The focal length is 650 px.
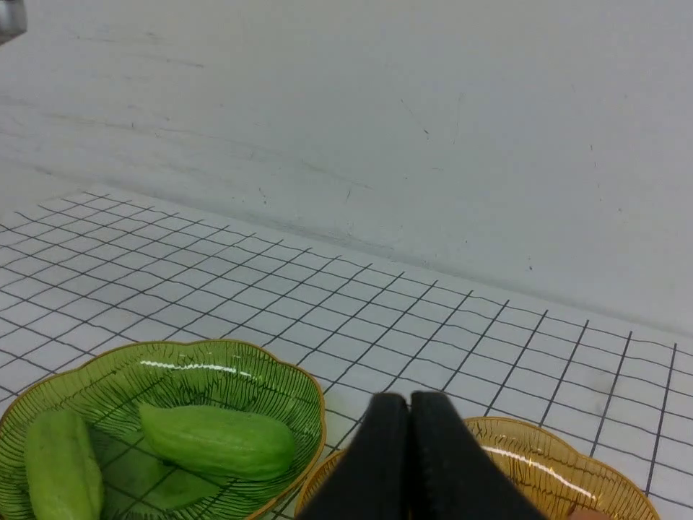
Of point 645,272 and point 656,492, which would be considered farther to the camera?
point 645,272

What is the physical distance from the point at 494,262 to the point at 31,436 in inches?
21.49

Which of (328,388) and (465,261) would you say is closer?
(328,388)

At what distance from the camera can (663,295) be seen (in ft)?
2.405

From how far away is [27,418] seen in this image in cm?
53.6

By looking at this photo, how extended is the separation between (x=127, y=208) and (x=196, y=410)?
1.968 ft

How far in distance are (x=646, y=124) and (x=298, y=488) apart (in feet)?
1.647

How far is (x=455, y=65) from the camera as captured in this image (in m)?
0.749

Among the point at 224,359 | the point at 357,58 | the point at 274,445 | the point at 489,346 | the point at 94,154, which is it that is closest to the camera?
the point at 274,445

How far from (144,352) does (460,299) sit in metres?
0.375

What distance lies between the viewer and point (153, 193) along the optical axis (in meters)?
1.077

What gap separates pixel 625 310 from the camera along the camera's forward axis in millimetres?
763

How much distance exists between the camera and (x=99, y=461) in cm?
53.3

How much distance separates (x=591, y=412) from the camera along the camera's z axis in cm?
60.4

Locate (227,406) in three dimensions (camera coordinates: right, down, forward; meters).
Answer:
(-0.107, 0.133, 0.597)

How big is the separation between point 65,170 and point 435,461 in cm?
119.2

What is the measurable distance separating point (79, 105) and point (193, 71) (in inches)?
9.99

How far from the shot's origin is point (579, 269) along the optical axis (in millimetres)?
770

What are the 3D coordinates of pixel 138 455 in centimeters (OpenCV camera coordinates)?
(-16.7, 15.8, 54.0)

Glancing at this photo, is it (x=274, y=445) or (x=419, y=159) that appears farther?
(x=419, y=159)

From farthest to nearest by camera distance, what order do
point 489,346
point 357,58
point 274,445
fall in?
1. point 357,58
2. point 489,346
3. point 274,445

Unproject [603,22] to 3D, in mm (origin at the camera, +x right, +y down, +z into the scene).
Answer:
(260, -241, 656)

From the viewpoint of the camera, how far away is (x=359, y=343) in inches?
27.58
